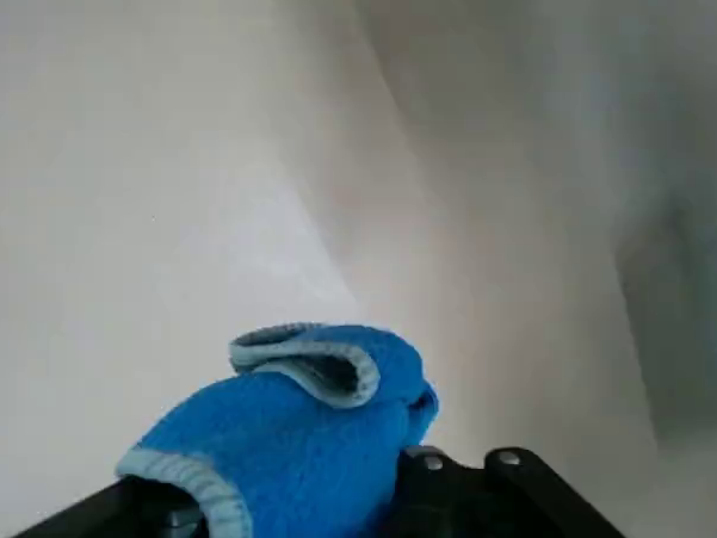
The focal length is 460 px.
The camera sees the spot at <446, 431> at a depth of 449 millimeters.
The blue rag seen at <311, 437> sits 100 millimeters from the camera.
The spot at <61, 297> has a depth from the camera of 382 millimeters.
